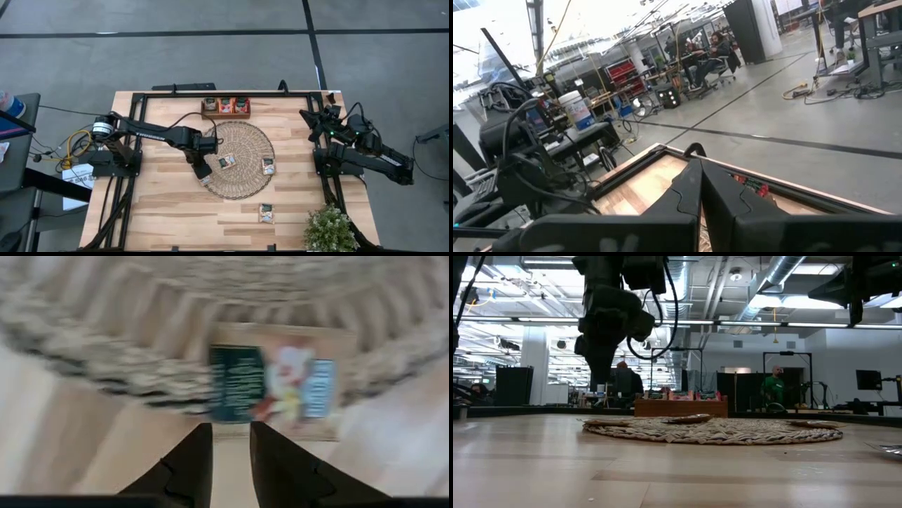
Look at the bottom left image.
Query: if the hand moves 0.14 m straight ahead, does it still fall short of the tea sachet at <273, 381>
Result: no
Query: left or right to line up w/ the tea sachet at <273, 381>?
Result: right
